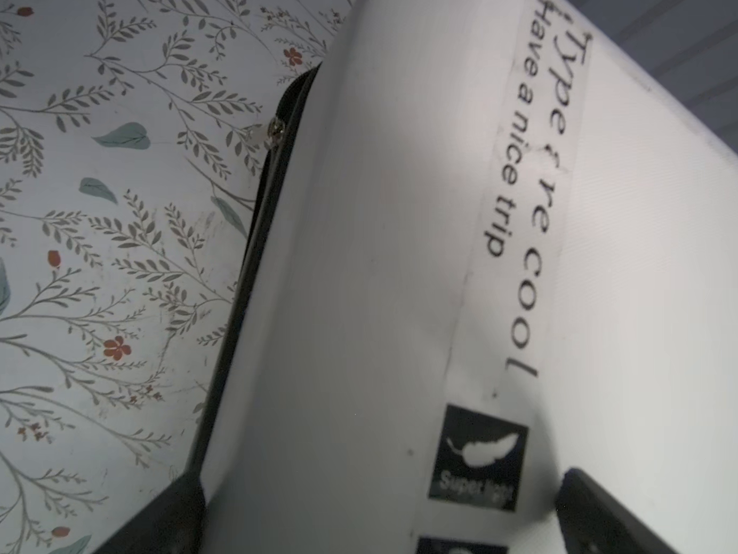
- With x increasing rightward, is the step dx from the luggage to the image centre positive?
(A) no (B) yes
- A
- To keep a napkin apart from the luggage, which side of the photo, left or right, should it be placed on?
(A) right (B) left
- B
